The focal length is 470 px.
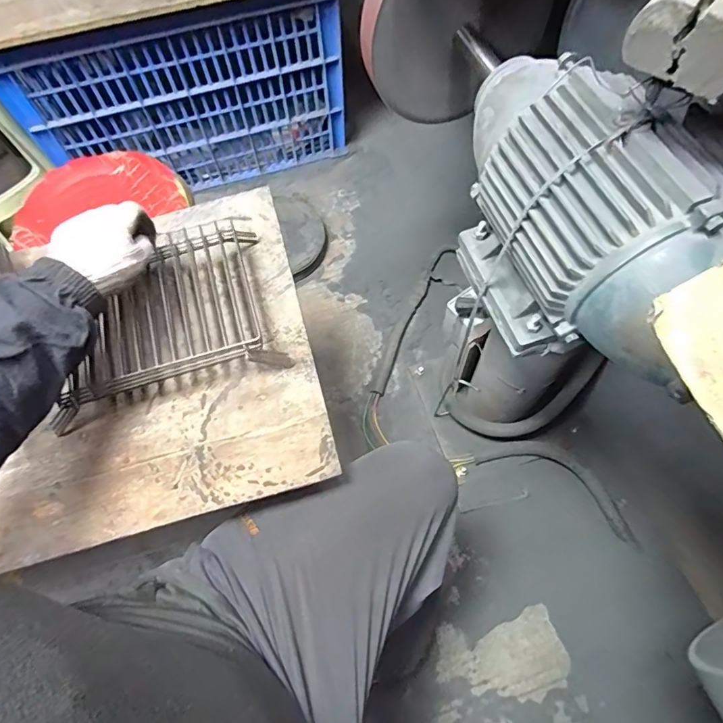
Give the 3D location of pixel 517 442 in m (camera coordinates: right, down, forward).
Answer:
(0.330, 0.172, 1.000)

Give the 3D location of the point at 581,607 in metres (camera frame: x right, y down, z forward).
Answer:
(0.410, 0.460, 0.881)

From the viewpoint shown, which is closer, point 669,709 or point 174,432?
point 174,432

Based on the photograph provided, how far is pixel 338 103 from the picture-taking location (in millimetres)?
1343

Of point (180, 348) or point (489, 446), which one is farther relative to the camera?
point (489, 446)

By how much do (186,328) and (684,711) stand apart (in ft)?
3.251

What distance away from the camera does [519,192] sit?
1.689 feet

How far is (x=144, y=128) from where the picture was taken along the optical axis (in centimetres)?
123.6

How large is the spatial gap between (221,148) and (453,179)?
667mm

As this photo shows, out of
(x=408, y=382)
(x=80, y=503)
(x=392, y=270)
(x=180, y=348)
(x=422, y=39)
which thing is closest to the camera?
(x=80, y=503)

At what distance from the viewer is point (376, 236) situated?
4.354 ft

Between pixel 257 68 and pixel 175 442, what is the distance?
105.1cm

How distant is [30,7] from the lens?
40.58 inches

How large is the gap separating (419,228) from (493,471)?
2.189 ft

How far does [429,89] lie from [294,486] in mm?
670

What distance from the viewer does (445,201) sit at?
4.186 ft

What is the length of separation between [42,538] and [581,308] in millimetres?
627

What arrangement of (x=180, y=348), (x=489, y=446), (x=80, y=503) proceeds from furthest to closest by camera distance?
1. (x=489, y=446)
2. (x=180, y=348)
3. (x=80, y=503)

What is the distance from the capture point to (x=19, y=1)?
102.9 centimetres

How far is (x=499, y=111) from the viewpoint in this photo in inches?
22.17

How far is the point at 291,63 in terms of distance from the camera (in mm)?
1216

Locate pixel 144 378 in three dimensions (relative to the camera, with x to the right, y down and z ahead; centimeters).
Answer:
(-25.2, 2.0, 54.5)

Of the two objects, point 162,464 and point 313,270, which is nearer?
point 162,464
